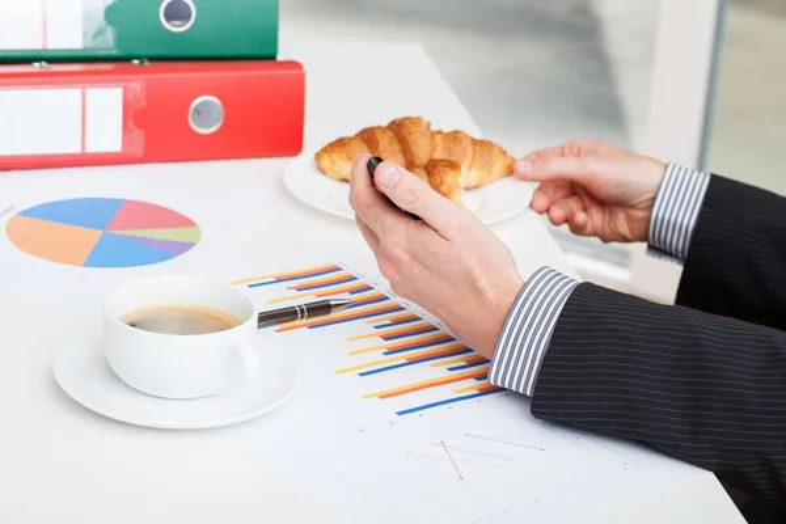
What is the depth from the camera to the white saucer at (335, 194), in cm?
181.9
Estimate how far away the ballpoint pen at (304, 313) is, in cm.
158.6
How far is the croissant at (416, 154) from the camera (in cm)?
184.4
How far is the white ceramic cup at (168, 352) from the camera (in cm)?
144.9
